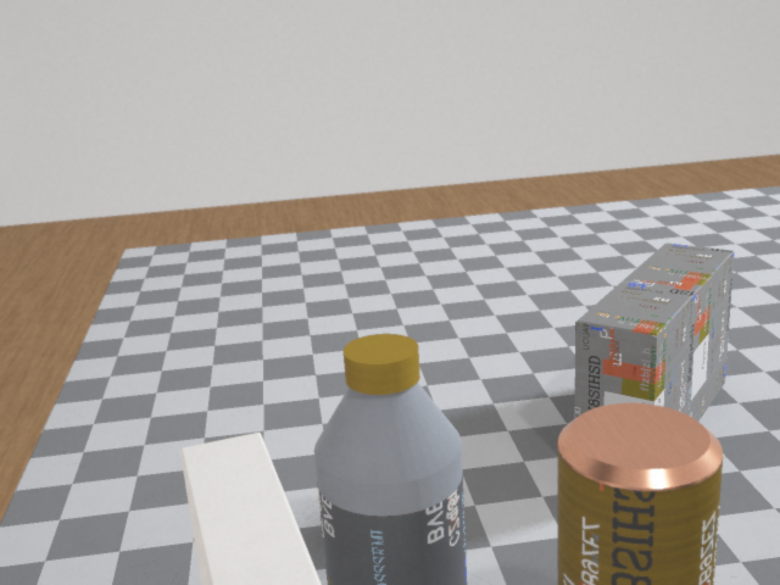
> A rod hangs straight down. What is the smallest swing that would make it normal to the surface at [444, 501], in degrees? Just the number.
89
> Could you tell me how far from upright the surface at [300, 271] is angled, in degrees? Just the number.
90
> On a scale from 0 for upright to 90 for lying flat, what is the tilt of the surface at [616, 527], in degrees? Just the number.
0
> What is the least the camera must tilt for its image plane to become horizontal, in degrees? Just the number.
70
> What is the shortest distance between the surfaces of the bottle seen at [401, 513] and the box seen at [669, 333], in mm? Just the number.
134
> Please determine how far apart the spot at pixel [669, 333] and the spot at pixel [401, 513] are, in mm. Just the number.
211
